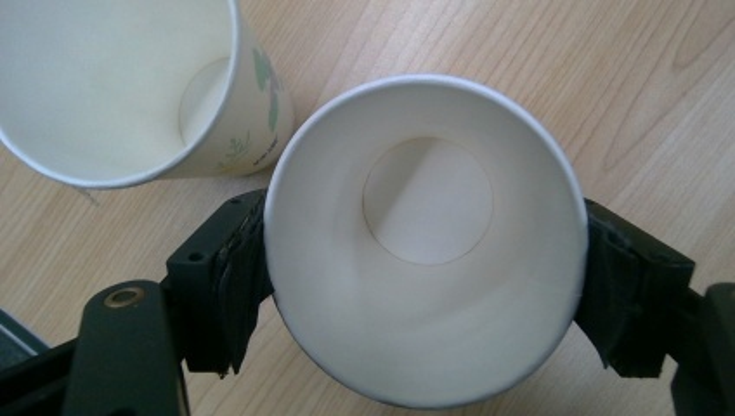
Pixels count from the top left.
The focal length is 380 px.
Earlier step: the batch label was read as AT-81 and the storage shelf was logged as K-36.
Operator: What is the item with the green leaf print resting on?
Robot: A light wood-grain surface
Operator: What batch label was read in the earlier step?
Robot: AT-81
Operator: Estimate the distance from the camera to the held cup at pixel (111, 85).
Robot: 13.3 cm
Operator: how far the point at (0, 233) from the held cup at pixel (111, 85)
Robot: 11.6 cm
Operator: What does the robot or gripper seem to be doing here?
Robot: Gripping a white paper cup
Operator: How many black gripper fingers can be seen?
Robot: There are two black gripper fingers in view.
